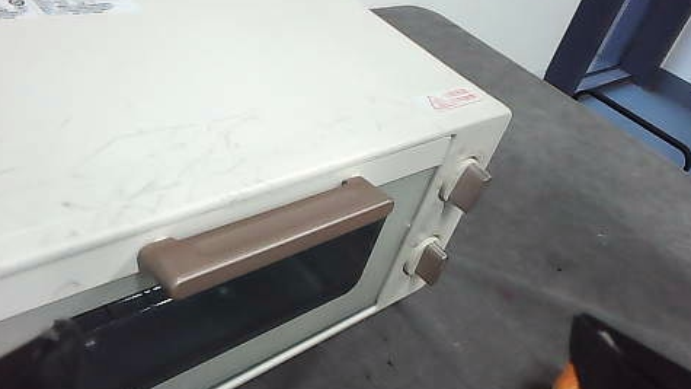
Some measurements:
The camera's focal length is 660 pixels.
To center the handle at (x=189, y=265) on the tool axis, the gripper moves 5.9cm to the left and 6.1cm down.
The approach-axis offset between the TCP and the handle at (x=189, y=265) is 14.3cm.
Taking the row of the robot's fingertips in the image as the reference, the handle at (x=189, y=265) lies above it.
